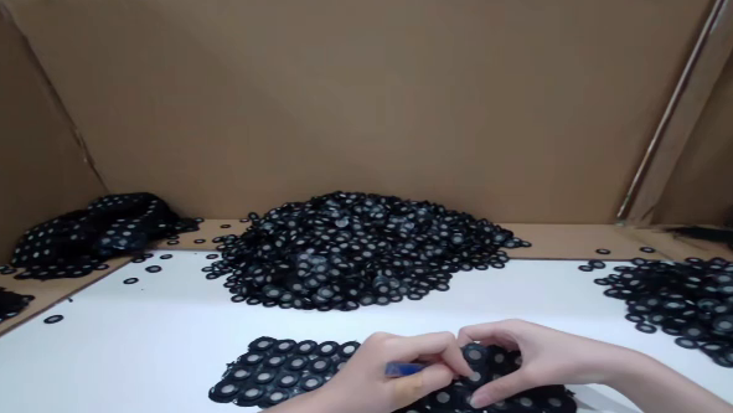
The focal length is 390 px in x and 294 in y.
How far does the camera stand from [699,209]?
0.622 m

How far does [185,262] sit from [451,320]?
419 mm

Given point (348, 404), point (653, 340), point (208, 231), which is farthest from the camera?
point (208, 231)

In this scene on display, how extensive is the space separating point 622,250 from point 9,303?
0.816 meters

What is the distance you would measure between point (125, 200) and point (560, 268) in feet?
2.384

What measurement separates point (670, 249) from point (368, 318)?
18.79 inches

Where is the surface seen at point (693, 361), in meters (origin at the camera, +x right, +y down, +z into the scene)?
(0.298, 0.181, 0.310)

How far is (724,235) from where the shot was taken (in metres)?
0.599

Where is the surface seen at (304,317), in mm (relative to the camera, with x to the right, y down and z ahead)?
(-69, 162, 408)

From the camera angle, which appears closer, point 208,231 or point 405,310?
point 405,310

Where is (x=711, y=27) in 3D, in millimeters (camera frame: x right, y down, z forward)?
(426, -278, 574)

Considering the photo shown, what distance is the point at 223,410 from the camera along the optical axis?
29.7 centimetres

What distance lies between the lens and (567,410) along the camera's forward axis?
25.1 cm

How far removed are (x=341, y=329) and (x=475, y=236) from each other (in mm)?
302

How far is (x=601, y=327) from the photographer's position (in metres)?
0.375

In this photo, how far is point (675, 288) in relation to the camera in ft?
1.322

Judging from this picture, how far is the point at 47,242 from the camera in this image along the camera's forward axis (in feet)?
1.855

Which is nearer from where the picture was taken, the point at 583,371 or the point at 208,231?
the point at 583,371

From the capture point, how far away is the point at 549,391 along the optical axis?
0.272 metres

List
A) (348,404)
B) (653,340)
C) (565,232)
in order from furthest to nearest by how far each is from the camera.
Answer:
(565,232), (653,340), (348,404)

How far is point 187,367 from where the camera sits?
347 mm

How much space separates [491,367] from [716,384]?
192mm

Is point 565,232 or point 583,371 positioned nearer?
point 583,371
